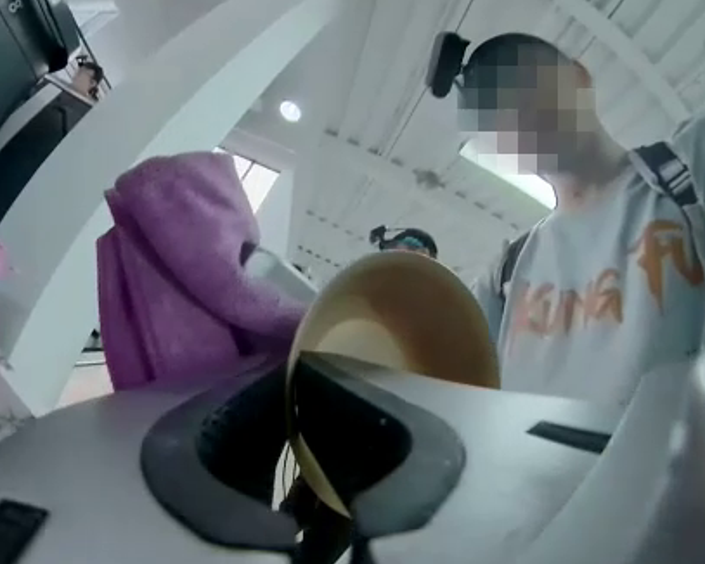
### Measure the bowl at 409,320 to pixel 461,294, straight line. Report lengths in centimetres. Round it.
3 centimetres.

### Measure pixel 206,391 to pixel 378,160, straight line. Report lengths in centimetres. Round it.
275 centimetres.

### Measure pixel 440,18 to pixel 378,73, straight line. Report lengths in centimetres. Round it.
62 centimetres.

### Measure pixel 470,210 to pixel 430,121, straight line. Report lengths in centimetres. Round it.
120 centimetres.

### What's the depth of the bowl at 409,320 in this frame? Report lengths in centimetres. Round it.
16 centimetres.

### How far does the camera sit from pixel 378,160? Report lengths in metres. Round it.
2.49 metres.

